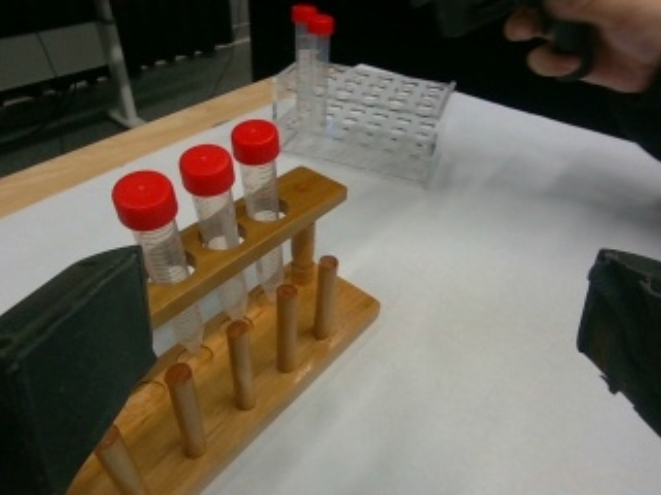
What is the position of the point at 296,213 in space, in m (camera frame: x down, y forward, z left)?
(-0.017, 0.230, 0.018)

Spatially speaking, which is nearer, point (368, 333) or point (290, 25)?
point (368, 333)

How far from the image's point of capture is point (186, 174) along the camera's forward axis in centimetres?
17.1

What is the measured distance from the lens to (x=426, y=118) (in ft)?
1.223

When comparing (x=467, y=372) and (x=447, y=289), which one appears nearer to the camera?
(x=467, y=372)

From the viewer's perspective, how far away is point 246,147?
0.190 metres

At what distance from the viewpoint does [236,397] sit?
0.703ft

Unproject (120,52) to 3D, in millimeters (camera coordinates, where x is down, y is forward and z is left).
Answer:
(-709, 1606, 762)

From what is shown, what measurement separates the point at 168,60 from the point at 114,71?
0.765m

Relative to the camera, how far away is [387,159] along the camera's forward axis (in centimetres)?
41.0

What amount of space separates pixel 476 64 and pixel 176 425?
1.068 m

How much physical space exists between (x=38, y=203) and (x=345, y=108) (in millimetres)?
269

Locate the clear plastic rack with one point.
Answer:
[370, 114]

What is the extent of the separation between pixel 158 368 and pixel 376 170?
0.269 m

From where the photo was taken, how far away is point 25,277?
29.9 cm

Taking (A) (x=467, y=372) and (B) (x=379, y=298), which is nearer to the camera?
(A) (x=467, y=372)

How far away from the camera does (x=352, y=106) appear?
1.284ft

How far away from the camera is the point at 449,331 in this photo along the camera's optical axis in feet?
0.940
